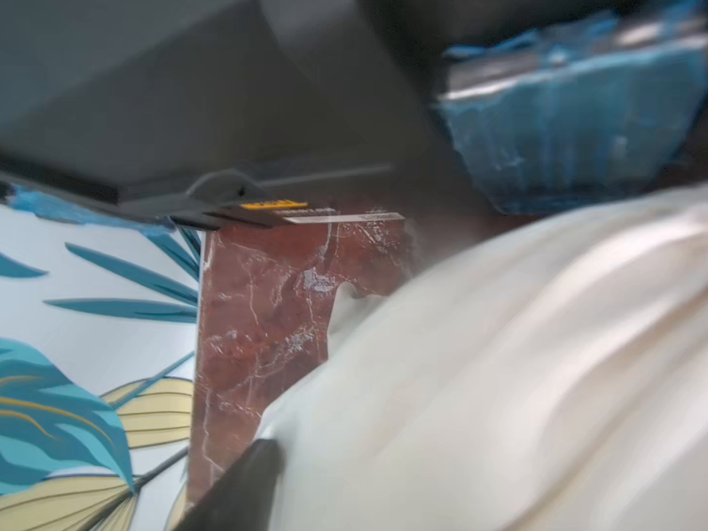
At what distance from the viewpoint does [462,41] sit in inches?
2.37

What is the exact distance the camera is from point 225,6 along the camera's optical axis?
6.1 centimetres

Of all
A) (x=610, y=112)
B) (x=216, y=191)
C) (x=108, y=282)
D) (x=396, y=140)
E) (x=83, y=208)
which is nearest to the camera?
(x=610, y=112)

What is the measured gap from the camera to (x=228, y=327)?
30.9 centimetres

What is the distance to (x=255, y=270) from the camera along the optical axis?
29.9 cm

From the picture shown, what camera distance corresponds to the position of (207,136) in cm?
11.2

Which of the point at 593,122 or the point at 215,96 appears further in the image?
the point at 215,96

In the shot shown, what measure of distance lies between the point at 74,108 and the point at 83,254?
10.74 inches

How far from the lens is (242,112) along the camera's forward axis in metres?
0.09

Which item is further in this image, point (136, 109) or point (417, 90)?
point (136, 109)

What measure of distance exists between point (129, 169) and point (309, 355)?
16.0 centimetres

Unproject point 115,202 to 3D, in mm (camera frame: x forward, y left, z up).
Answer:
(191, 126, 32)

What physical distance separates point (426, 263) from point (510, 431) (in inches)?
5.37

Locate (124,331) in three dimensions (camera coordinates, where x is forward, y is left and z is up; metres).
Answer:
(0.350, 0.223, -0.061)

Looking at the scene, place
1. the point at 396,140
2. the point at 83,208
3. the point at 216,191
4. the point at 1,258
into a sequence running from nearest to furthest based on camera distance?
1. the point at 396,140
2. the point at 216,191
3. the point at 83,208
4. the point at 1,258

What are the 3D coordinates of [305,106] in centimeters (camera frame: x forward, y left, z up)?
(8.4, 1.2, 3.7)

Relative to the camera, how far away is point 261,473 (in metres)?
0.09

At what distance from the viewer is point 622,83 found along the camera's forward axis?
0.177 ft

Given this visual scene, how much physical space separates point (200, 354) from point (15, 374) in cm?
12.6

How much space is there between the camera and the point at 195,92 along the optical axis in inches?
3.49

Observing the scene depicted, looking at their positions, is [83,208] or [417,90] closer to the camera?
[417,90]

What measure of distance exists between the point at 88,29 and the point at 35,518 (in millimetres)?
374

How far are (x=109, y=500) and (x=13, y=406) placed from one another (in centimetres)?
11.8
